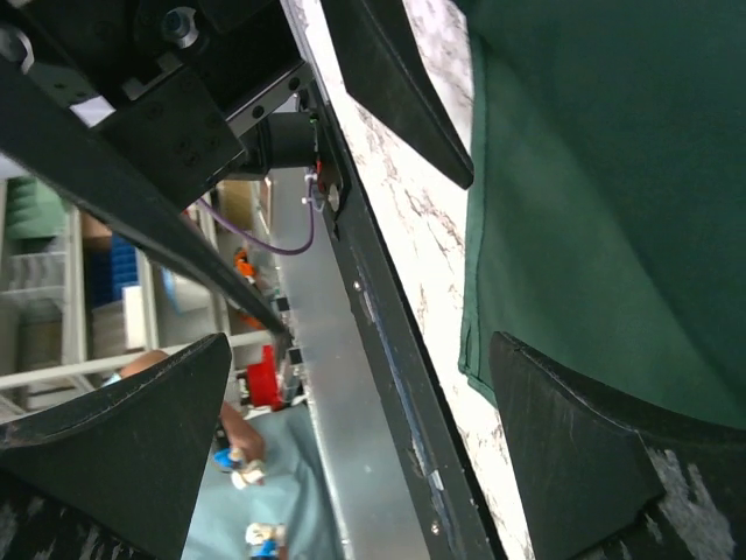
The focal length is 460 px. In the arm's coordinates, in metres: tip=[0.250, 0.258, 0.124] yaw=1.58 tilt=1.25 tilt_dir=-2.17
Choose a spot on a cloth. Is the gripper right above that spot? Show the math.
Cloth: pixel (607, 230)
Spot straight below the gripper: (602, 299)
Gap right in the image ≈ -0.001 m
Gap up in the image ≈ 0.028 m
Image right, in the arm's axes = (cos(yaw), sin(yaw)) = (cos(1.58), sin(1.58)) = (-0.009, 1.000)
Image up, in the arm's axes = (-sin(yaw), cos(yaw)) = (-1.000, -0.009)
Move = gap right · image right + gap up · image up = -0.001 · (-0.009, 1.000) + 0.028 · (-1.000, -0.009) = (-0.028, -0.001) m
Target = tip + move = (0.250, 0.258) + (-0.028, -0.001) = (0.222, 0.257) m
Distance to move = √((-0.028)² + (-0.001)²) = 0.028 m
Lined up (within 0.02 m)? 0.028 ≥ 0.02, so no
